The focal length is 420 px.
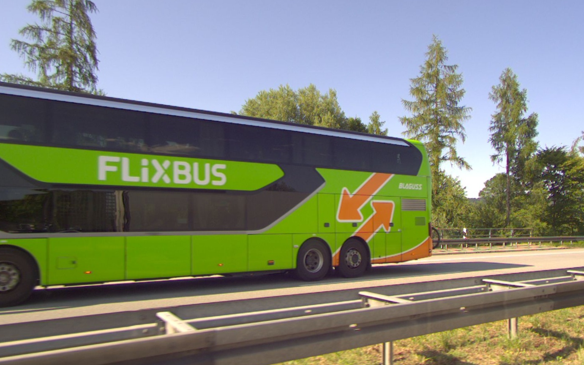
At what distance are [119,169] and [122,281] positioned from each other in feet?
7.12

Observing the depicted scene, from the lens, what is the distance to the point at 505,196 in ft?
110

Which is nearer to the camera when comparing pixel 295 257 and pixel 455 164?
pixel 295 257

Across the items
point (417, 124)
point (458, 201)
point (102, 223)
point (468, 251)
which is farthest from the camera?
point (417, 124)

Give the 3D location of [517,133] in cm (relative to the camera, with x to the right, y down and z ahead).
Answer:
(1745, -362, 3290)

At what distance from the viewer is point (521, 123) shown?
31723 mm

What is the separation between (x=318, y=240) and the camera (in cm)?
1081

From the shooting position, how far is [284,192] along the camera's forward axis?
10360 mm

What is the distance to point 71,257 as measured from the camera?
25.4 ft

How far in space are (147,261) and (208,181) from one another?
2.13 m

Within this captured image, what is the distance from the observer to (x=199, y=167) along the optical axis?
9.27 m

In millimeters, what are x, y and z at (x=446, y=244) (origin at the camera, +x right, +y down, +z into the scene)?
(4975, 1935, 13457)

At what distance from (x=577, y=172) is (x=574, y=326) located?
3364 centimetres

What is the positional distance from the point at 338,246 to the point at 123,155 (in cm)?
582

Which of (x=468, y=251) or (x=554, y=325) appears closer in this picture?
(x=554, y=325)

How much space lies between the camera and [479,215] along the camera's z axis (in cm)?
3084

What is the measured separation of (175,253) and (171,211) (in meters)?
0.88

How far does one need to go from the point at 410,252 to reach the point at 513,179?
86.7 feet

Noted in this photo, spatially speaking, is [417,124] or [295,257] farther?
[417,124]

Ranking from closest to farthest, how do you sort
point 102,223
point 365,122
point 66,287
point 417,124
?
point 102,223
point 66,287
point 417,124
point 365,122

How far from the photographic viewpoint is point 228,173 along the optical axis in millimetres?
9643

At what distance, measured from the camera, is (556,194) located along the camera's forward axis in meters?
33.5

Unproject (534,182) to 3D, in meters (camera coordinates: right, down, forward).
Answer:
(18.25, 0.02, 31.81)
